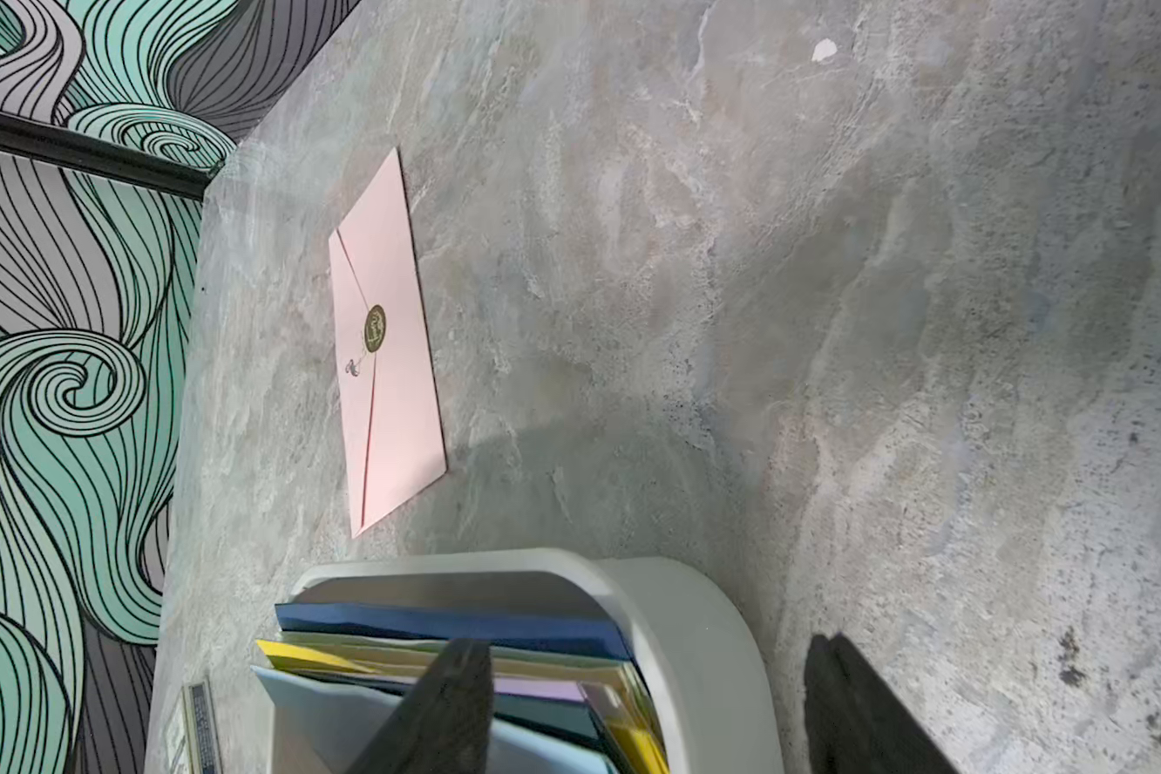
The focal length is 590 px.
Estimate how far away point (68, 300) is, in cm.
68.3
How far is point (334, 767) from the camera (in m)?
0.23
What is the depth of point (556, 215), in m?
0.28
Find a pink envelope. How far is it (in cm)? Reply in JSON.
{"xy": [390, 405], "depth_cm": 35.8}
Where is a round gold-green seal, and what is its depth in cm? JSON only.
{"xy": [372, 318], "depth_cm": 39.1}
